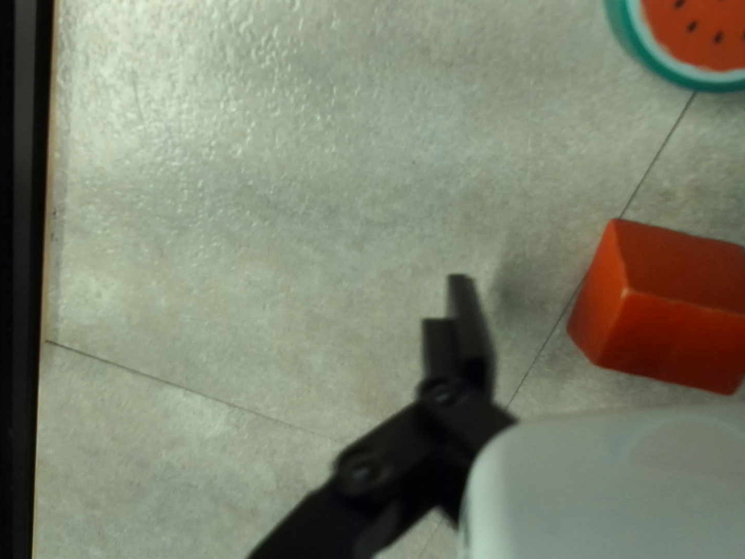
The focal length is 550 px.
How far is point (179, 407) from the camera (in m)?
0.216
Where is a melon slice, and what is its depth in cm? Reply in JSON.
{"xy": [740, 26], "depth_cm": 11.9}
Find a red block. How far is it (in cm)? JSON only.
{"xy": [676, 308], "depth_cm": 13.9}
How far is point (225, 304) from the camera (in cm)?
19.1
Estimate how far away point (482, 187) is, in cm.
16.2
